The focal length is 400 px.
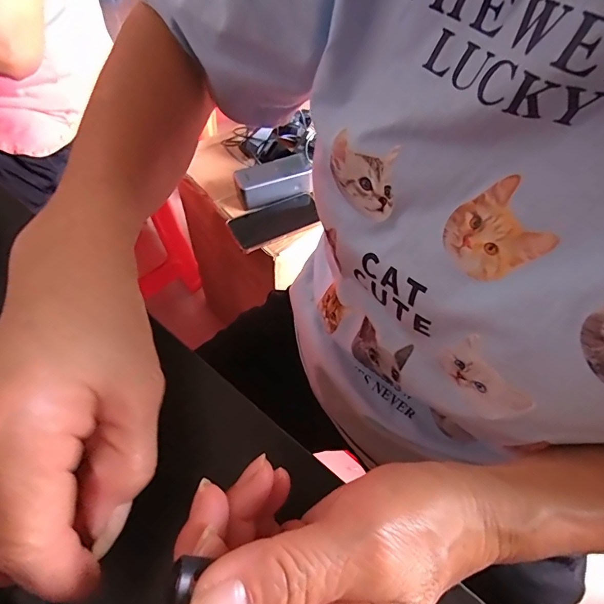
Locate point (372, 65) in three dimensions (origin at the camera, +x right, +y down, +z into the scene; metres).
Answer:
(0.035, -0.118, 0.202)

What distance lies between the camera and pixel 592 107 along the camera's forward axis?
0.503ft

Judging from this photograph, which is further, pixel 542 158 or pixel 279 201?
pixel 279 201

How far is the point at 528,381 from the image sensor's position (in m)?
0.195

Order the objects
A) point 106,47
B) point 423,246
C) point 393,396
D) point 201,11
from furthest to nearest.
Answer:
point 106,47 → point 393,396 → point 201,11 → point 423,246

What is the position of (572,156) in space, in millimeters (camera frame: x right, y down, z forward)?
(112, -60, 167)

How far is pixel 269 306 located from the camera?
1.691ft

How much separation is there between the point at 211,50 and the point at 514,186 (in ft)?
0.662

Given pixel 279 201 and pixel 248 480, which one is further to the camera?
pixel 279 201

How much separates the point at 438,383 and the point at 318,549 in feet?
0.501

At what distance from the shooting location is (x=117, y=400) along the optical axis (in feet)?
0.492

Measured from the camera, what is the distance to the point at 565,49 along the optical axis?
14.2 cm

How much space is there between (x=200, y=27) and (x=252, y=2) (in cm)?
4.1

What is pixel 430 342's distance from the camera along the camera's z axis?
0.235 meters

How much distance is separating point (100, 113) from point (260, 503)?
0.229 m

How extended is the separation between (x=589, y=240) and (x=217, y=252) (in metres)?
0.687

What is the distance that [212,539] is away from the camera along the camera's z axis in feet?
0.468

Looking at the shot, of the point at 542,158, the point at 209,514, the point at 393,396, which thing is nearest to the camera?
the point at 209,514

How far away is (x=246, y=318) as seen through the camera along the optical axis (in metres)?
0.513

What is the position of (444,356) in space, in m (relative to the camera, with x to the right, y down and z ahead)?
(0.082, 0.031, 0.231)

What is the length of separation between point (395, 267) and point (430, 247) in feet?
0.076

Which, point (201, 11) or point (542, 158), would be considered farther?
point (201, 11)

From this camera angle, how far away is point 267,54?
0.245 metres
